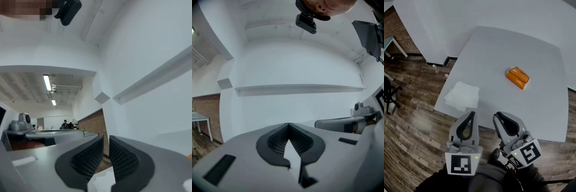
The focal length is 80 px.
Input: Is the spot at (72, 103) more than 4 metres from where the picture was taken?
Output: Yes.
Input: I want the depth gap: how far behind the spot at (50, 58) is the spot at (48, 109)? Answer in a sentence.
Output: The range offset of the spot at (48, 109) beyond the spot at (50, 58) is 4.15 metres.
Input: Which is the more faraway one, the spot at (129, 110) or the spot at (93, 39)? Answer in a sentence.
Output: For the spot at (129, 110) versus the spot at (93, 39), the deeper object is the spot at (93, 39).
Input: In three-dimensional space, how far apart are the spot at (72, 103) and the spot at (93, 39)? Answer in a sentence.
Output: The actual distance between the spot at (72, 103) and the spot at (93, 39) is close to 5.17 metres.
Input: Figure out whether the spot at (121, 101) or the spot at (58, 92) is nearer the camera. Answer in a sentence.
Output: In the comparison between the spot at (58, 92) and the spot at (121, 101), the closer to the camera is the spot at (121, 101).
